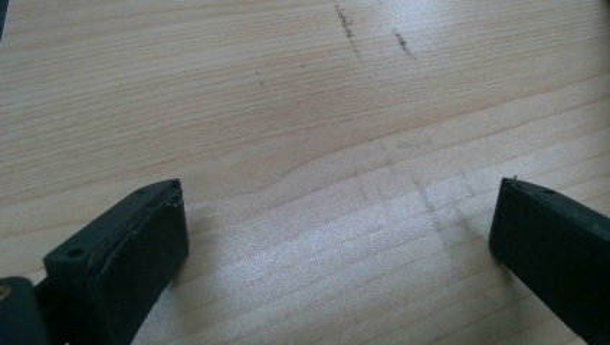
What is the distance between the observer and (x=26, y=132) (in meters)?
0.12

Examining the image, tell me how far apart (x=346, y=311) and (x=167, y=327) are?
5.1cm

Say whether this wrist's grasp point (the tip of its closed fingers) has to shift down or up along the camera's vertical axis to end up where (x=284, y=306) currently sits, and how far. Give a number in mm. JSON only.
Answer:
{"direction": "down", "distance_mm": 32}

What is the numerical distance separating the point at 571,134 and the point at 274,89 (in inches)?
4.47

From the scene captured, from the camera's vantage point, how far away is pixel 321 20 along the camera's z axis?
143 mm

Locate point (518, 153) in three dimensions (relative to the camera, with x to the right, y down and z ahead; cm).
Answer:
(7.7, -0.7, 11.2)

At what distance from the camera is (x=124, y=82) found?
12.9 cm

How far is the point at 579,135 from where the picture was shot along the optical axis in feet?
0.38

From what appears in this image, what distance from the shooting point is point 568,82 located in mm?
126

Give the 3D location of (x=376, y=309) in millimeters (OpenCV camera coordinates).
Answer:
(20, 40, 90)

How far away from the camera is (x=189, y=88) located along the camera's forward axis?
0.13 m

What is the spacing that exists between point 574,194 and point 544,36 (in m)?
0.08

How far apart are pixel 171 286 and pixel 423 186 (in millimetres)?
87

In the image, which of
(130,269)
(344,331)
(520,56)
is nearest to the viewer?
(130,269)

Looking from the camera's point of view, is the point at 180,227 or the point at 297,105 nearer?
the point at 180,227

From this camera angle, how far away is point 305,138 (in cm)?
11.6

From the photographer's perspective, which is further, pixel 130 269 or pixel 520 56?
pixel 520 56

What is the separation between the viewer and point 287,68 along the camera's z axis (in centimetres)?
13.1

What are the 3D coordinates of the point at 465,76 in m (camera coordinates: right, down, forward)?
(0.066, -0.039, 0.128)

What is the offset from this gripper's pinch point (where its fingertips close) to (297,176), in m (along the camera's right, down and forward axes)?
(-0.012, -0.006, -0.005)

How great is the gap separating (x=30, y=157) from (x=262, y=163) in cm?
8.6

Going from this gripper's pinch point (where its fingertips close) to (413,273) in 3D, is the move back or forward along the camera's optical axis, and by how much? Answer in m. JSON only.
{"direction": "back", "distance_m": 0.020}

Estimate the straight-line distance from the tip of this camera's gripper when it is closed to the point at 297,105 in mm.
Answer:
37

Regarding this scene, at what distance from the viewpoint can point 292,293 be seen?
0.301 feet

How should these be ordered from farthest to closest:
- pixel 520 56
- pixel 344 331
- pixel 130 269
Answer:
pixel 520 56, pixel 344 331, pixel 130 269

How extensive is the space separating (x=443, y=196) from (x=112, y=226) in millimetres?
95

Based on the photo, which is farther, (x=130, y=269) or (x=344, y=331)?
(x=344, y=331)
